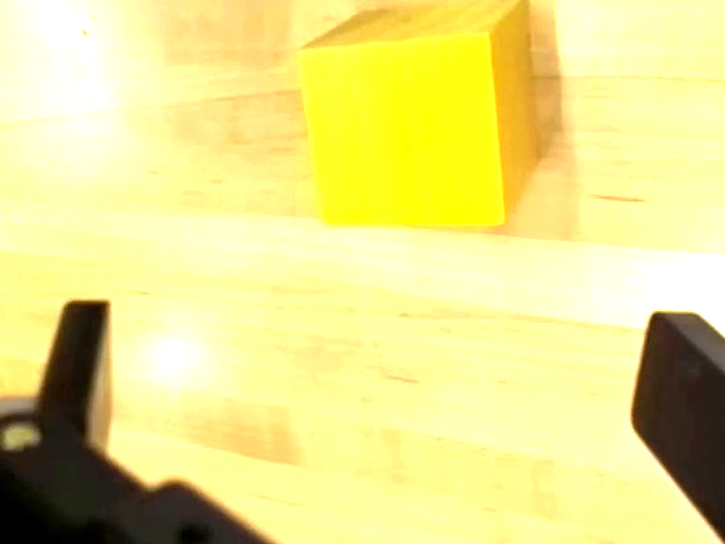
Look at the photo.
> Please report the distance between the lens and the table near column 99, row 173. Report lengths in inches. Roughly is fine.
Its depth is about 14in.
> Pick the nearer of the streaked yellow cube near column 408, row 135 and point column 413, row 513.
The streaked yellow cube near column 408, row 135 is nearer the lens.
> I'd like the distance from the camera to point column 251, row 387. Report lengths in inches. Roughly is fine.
About 15in.
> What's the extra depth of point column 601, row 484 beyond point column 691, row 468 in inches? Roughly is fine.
8in, approximately.
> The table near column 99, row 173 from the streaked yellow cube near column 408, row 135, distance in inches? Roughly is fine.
Close to 6in.
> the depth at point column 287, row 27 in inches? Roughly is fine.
It's about 12in away.
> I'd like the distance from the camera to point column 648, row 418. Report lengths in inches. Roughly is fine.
About 7in from the camera.
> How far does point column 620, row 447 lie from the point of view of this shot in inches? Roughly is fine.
Depth: 13in.
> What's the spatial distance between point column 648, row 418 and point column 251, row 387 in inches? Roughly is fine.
Somewhere around 9in.
